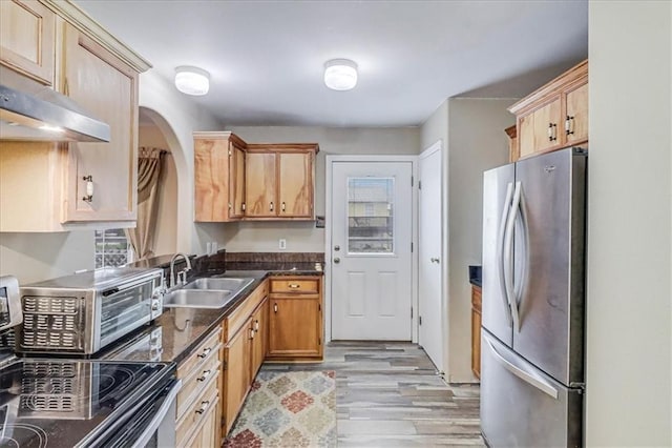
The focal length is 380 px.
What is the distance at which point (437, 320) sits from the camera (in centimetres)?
354

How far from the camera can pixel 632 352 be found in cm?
119

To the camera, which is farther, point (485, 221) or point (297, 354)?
point (297, 354)

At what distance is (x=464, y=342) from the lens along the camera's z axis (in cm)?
324

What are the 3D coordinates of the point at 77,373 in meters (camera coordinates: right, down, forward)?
(-0.87, 0.50, 1.27)

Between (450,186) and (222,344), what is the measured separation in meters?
2.20

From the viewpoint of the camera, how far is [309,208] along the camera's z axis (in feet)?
13.0

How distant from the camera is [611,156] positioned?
1335 mm

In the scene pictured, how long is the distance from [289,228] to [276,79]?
185 cm

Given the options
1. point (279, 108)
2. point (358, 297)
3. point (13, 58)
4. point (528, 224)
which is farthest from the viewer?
point (358, 297)

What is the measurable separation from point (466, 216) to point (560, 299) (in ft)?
5.73

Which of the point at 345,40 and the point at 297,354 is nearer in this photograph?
the point at 345,40

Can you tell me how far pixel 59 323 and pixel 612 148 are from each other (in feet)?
6.87

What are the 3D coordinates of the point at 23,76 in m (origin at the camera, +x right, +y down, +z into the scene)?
(-0.96, -0.45, 1.16)

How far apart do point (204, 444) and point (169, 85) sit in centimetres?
240

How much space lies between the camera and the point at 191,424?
1.65 metres

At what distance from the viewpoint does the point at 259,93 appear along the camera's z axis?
308 cm

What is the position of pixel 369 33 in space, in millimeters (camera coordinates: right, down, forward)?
(180, -1036, 2064)

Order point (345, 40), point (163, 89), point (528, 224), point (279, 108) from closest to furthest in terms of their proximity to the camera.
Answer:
point (528, 224), point (345, 40), point (163, 89), point (279, 108)

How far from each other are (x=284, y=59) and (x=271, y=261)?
2.36 meters

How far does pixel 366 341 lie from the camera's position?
13.9ft

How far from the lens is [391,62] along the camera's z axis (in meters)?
2.47

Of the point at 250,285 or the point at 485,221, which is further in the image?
the point at 250,285
